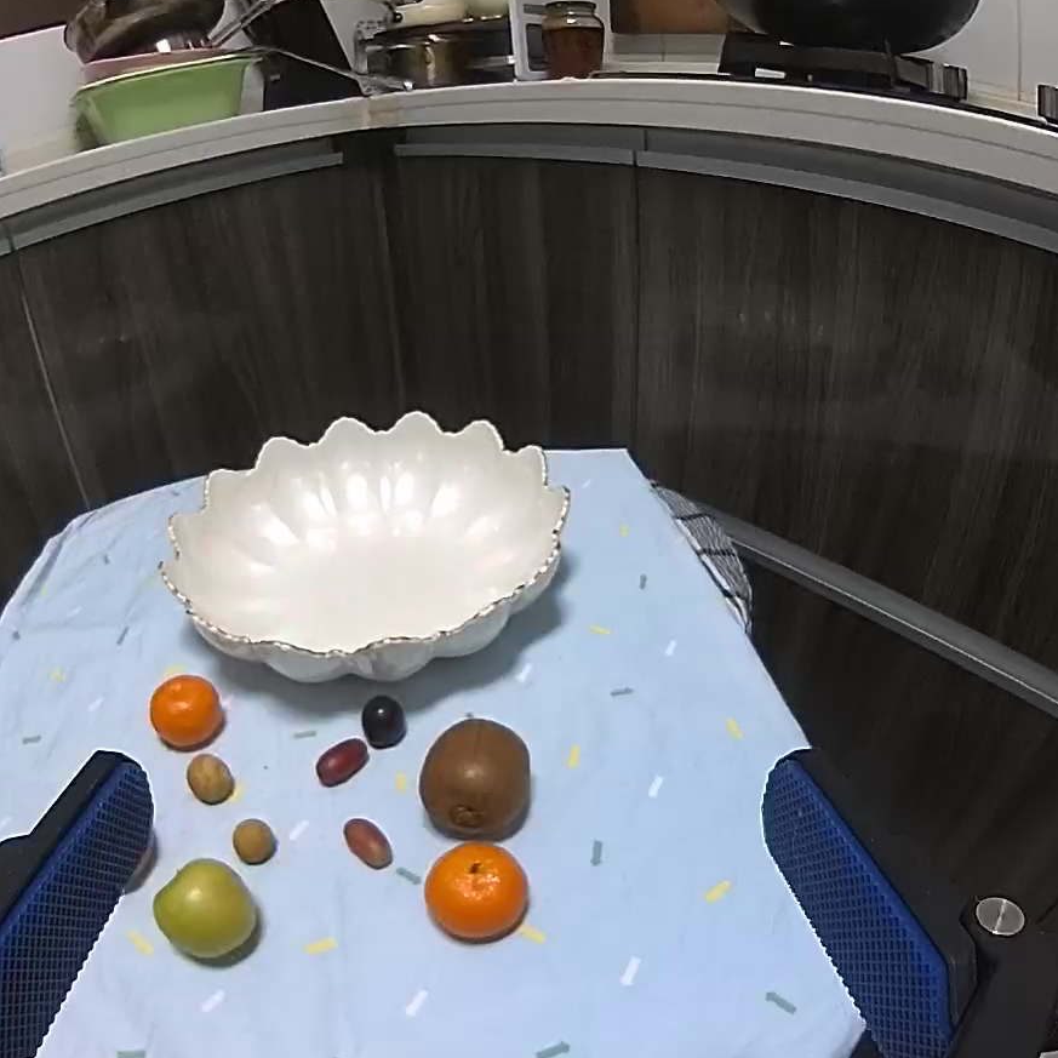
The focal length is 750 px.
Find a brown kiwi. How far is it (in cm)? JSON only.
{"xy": [475, 783], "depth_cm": 34.9}
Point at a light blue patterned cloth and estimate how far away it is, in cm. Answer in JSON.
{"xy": [663, 1002], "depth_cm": 27.6}
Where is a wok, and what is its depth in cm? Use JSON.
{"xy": [791, 1], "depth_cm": 52.6}
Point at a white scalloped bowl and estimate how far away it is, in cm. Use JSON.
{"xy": [367, 553], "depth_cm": 58.7}
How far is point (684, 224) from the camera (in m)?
0.56
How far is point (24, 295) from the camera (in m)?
0.62
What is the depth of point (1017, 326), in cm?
38.4
